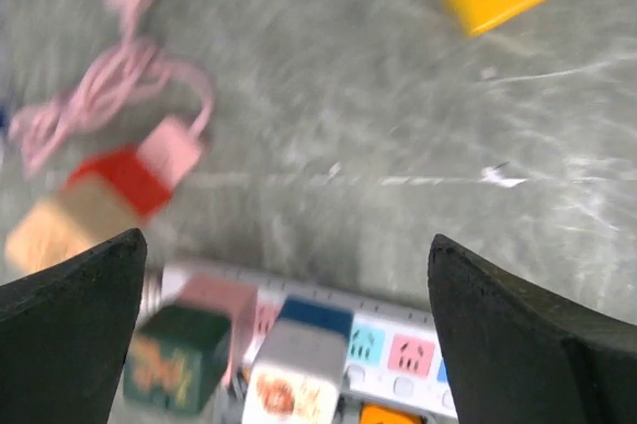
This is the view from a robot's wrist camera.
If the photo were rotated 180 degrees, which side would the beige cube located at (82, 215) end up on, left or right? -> right
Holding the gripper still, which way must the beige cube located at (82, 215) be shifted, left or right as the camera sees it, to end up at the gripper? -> right
